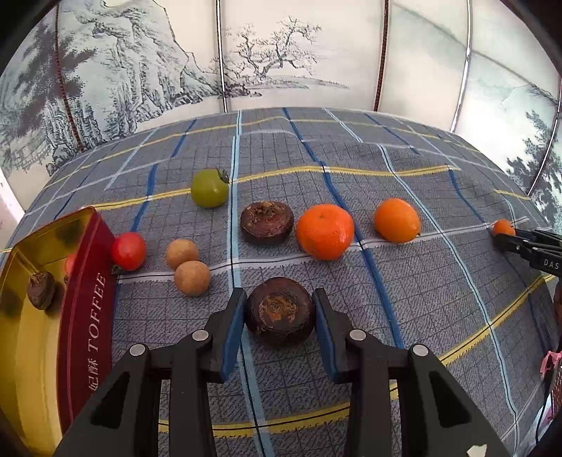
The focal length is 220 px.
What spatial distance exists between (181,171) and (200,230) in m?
0.12

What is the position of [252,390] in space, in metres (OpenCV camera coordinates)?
(-0.015, 0.085, 0.099)

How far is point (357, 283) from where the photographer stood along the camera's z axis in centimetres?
14.4

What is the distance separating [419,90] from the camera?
1.761 ft

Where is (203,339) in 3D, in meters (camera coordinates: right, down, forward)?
(-0.029, 0.038, 0.072)

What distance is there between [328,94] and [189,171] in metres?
0.54

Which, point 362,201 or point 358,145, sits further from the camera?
point 358,145

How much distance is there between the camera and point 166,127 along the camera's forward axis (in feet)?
1.36

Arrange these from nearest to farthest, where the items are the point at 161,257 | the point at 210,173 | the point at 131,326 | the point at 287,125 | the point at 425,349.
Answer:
the point at 425,349
the point at 131,326
the point at 161,257
the point at 210,173
the point at 287,125

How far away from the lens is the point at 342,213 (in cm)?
14.7

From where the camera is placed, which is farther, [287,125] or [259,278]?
[287,125]

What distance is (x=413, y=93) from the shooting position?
54.8 cm

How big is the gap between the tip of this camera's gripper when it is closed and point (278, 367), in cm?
4.4

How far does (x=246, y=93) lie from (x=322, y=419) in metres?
0.69

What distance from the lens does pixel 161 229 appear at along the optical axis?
181 mm

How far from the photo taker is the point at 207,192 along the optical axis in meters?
0.18

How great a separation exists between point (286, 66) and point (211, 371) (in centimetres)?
68.2

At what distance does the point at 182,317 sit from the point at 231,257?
0.190 ft

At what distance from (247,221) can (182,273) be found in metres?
0.06

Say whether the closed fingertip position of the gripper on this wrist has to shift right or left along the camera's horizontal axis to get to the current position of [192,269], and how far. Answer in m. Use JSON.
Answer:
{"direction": "left", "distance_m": 0.056}

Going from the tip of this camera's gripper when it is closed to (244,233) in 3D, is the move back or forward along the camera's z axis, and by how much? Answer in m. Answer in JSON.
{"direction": "forward", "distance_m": 0.031}

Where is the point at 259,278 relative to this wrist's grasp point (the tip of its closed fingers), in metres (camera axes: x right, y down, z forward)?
(-0.014, -0.007, 0.017)

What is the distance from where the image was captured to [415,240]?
17.3 cm

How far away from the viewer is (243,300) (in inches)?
4.20

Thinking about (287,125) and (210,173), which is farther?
(287,125)

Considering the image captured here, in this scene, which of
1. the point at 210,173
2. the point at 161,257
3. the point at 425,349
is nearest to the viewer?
the point at 425,349

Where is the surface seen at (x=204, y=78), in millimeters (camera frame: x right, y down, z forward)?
(-209, -448, 456)
